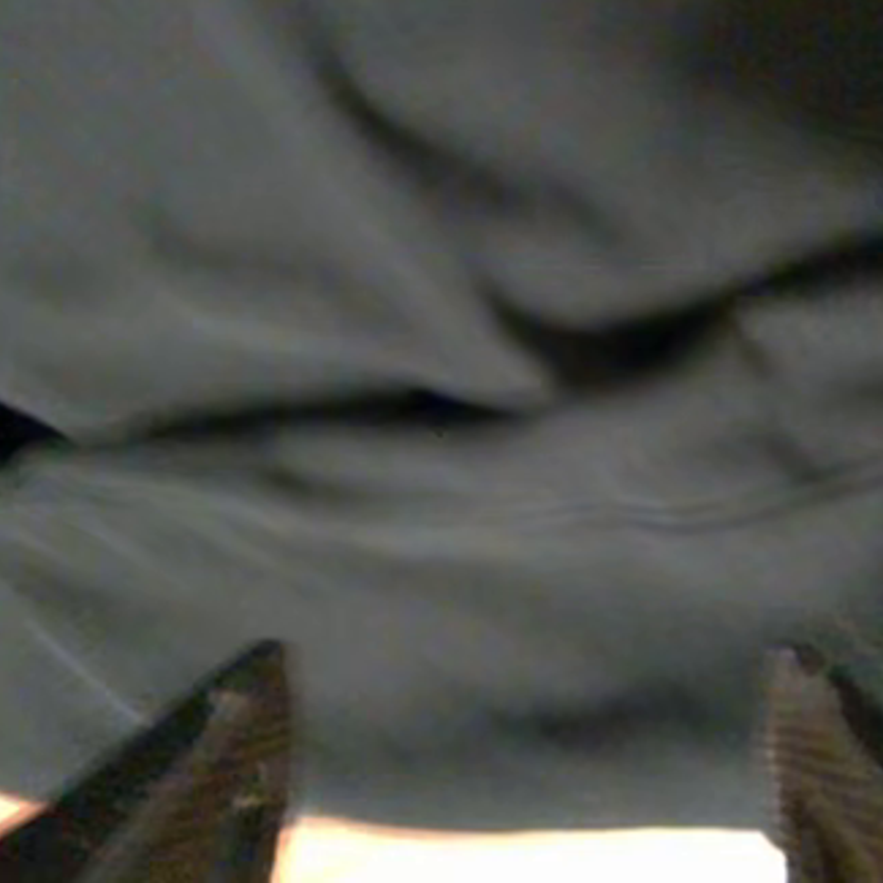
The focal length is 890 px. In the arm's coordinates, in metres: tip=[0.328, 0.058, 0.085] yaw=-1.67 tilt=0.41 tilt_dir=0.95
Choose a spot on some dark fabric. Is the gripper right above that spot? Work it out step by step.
Dark fabric: at (536, 302)
Where the gripper would land: (696, 465)
Gap right in the picture ≈ -0.031 m
Gap up in the picture ≈ 0.032 m
Picture right, in the arm's axes = (cos(yaw), sin(yaw)) = (cos(-1.67), sin(-1.67)) = (-0.099, -0.995)
Picture up, in the arm's axes = (-sin(yaw), cos(yaw)) = (0.995, -0.099)
Move = gap right × picture right + gap up × picture up = -0.031 × (-0.099, -0.995) + 0.032 × (0.995, -0.099) = (0.035, 0.028) m
Target = tip + move = (0.328, 0.058) + (0.035, 0.028) = (0.363, 0.086) m
Distance to move = √(0.035² + 0.028²) = 0.045 m
Lined up (within 0.02 m)? 0.045 ≥ 0.02, so no
